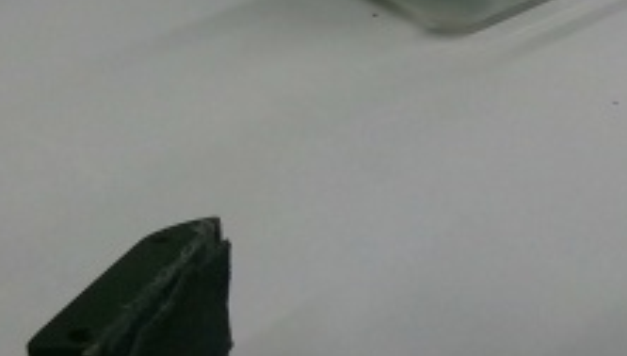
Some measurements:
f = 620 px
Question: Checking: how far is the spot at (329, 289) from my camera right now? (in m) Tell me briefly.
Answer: Approximately 0.175 metres.

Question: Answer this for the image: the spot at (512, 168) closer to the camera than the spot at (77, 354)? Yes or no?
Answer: No

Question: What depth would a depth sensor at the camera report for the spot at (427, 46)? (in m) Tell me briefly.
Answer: Roughly 0.267 metres.

